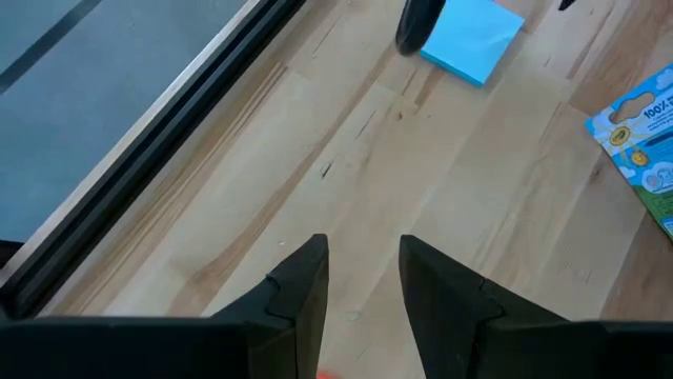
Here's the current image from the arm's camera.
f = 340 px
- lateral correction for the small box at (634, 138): right
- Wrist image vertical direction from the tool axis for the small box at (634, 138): up
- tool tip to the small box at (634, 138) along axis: 142 mm
